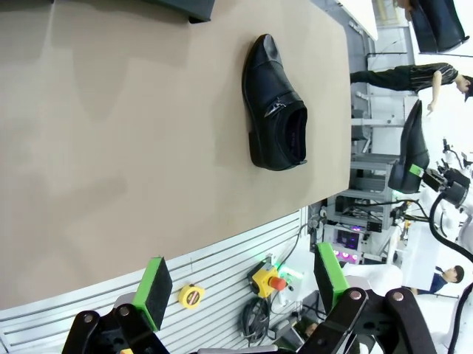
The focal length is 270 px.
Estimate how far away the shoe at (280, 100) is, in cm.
50.1
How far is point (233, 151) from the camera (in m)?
0.493
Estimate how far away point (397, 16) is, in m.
2.734
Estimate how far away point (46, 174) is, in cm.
26.8
